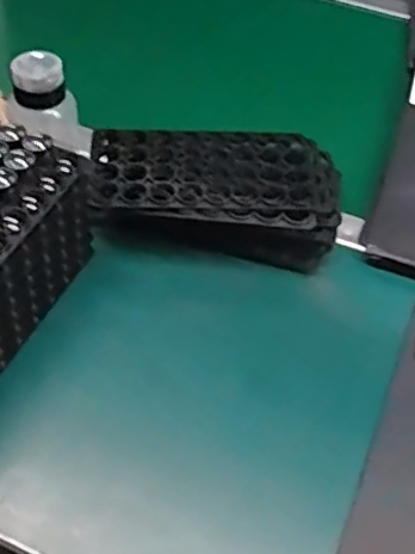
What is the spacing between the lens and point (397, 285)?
1.990ft

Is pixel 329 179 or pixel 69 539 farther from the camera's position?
pixel 329 179

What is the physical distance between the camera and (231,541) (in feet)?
1.546

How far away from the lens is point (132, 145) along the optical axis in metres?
0.626

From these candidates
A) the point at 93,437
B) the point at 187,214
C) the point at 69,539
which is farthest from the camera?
the point at 187,214

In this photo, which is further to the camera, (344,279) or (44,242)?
(344,279)

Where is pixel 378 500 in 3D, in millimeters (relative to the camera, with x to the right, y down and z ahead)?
(117, 153, 494)

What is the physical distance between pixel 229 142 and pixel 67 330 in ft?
0.734

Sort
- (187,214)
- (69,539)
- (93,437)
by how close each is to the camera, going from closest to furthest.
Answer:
(69,539) < (93,437) < (187,214)

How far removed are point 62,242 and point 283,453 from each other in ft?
0.756

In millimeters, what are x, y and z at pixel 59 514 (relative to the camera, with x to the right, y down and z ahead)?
(-98, 156, 474)

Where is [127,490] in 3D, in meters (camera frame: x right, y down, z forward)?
(-0.055, 0.145, 0.490)

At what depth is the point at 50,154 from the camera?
0.531 metres

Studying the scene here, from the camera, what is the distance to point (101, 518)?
474mm

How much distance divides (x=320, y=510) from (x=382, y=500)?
44 millimetres

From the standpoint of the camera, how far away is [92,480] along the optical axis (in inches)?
19.36

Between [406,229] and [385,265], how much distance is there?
4.5cm

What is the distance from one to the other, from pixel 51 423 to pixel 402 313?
0.293 m

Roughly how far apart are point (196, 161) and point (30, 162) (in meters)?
0.158

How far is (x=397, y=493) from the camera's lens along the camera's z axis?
1.631 feet

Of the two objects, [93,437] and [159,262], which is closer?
[93,437]

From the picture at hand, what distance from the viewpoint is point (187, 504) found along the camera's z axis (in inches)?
19.14

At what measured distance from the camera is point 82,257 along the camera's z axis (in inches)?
23.47
